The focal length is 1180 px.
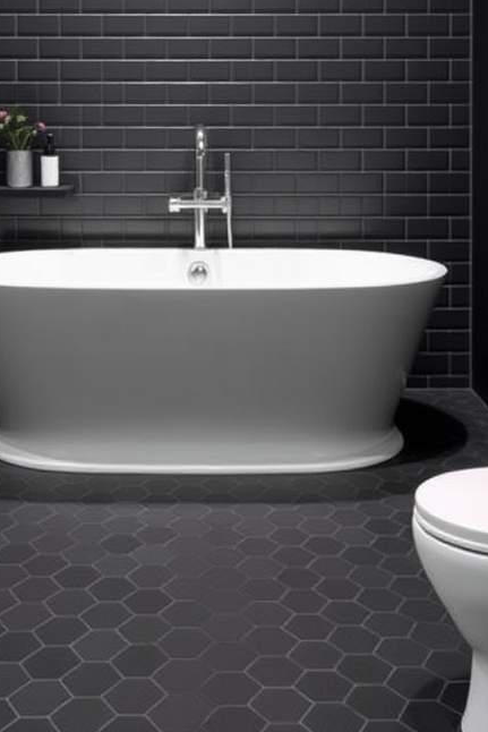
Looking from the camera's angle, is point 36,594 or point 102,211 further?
point 102,211

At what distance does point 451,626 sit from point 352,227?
2.45m

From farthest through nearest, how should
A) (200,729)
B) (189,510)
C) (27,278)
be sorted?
(27,278)
(189,510)
(200,729)

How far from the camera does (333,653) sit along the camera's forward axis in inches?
111

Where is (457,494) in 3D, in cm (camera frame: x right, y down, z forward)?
(42, 25, 243)

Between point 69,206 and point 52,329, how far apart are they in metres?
1.28

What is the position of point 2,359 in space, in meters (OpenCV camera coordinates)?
(-0.81, -0.02, 4.00)

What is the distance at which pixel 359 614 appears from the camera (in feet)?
9.91

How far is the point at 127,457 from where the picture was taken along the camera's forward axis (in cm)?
413

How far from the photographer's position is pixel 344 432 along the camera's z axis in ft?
13.6

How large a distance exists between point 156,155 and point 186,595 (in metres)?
2.42

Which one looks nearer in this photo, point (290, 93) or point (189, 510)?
point (189, 510)

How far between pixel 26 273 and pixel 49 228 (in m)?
0.40

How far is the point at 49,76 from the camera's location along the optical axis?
495 centimetres

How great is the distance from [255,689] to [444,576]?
1.92ft

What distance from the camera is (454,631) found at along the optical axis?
2.92 metres

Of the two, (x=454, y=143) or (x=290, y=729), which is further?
(x=454, y=143)

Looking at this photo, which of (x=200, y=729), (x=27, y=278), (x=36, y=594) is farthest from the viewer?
(x=27, y=278)

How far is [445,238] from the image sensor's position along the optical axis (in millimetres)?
5110

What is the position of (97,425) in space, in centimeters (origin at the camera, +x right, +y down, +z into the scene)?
(-50, 20, 407)

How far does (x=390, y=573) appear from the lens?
3.27 m

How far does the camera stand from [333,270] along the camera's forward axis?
484 centimetres

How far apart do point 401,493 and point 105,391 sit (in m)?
1.02
